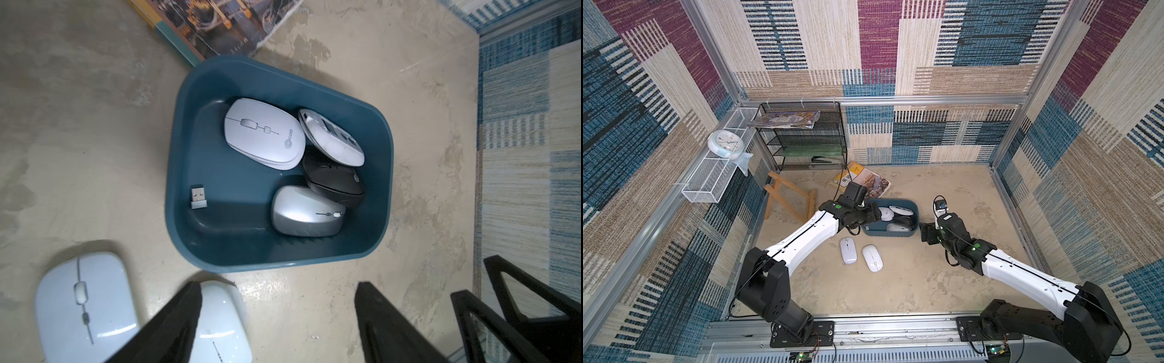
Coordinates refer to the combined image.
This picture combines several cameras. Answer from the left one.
**Please check if the fingers are aligned to the silver mouse at column 306, row 209 within 0.04 m. True or false?**
false

**Please check if the fingers are aligned to the black mouse at column 335, row 185 within 0.04 m. True or false?**
false

**Please check if the fingers are aligned to the upturned white mouse at column 331, row 138 within 0.03 m. True or false?**
false

**How far left or right of the fingertips is the small USB dongle at column 199, row 197?**
0.083 m left

